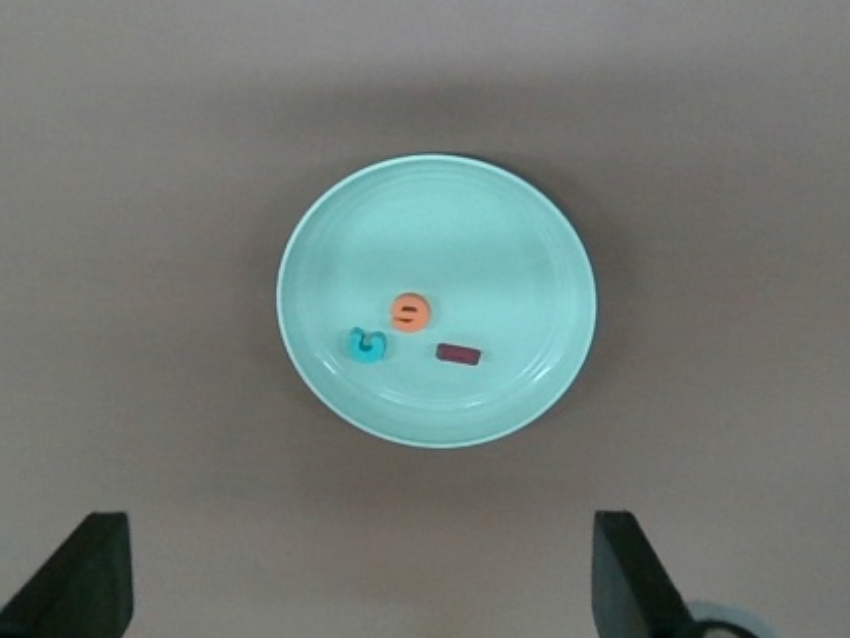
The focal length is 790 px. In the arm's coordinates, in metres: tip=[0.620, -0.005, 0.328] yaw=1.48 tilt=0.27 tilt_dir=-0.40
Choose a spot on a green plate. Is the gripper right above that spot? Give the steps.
Green plate: at (445, 229)
Where the gripper would land: (439, 155)
Error right in the picture ≈ 0.002 m
Error up in the picture ≈ -0.051 m
Picture right, in the arm's axes = (cos(yaw), sin(yaw)) = (cos(1.48), sin(1.48)) = (0.091, 0.996)
Picture up, in the arm's axes = (-sin(yaw), cos(yaw)) = (-0.996, 0.091)
Move = error right × picture right + error up × picture up = 0.002 × (0.091, 0.996) + (-0.051) × (-0.996, 0.091) = (0.051, -0.003) m
New position = tip + move = (0.620, -0.005) + (0.051, -0.003) = (0.671, -0.008) m
Length of the move = √(0.051² + (-0.003)²) = 0.051 m
Lined up (within 0.02 m)? 0.051 ≥ 0.02, so no
